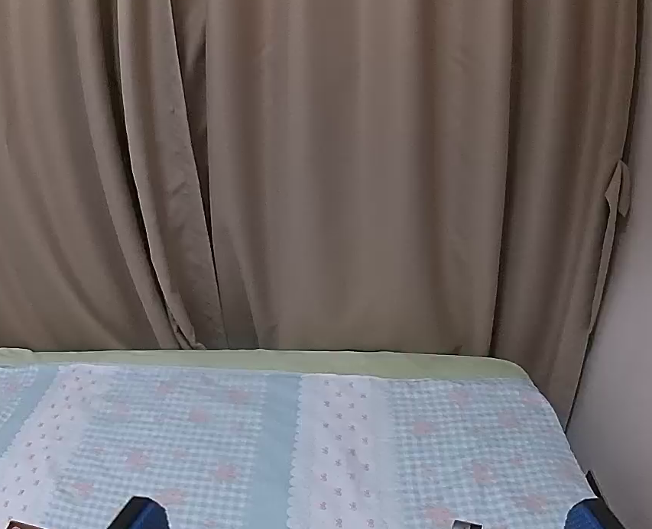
| camera-to-point (x=569, y=69) distance | 0.790 m |
| closer to camera (point (x=207, y=37) vs point (x=219, y=268)) | point (x=207, y=37) |
| additional distance point (x=66, y=286) beyond point (x=566, y=52) | 0.228 m |
